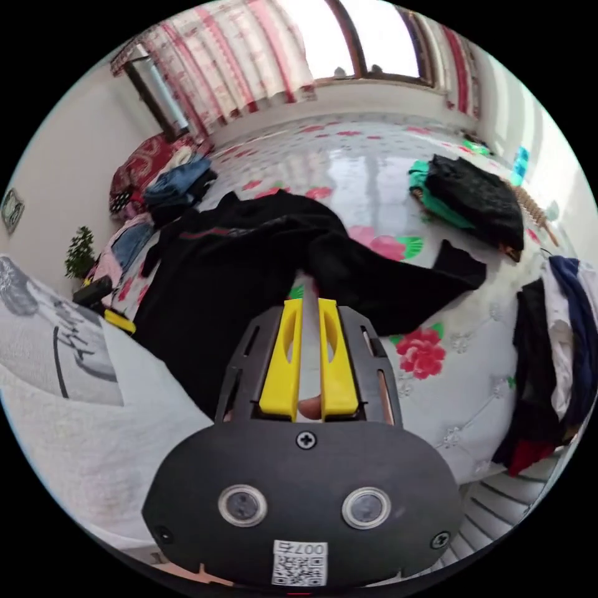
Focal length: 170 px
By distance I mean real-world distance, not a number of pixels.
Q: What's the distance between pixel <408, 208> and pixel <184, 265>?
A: ~656 millimeters
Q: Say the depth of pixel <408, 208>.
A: ~366 millimeters
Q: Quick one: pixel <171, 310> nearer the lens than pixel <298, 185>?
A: yep
